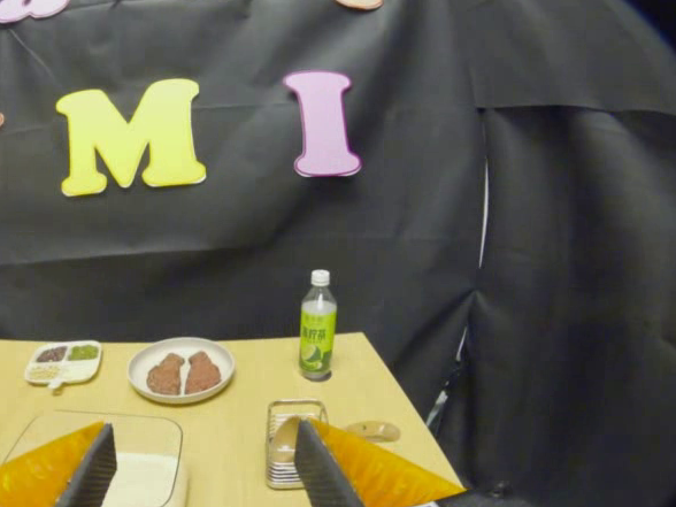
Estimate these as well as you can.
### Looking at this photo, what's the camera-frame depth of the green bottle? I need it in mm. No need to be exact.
Relative to the camera, the green bottle sits at a depth of 645 mm.

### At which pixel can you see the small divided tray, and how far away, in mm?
[64, 362], 568 mm

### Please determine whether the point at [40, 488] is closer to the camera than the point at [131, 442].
Yes

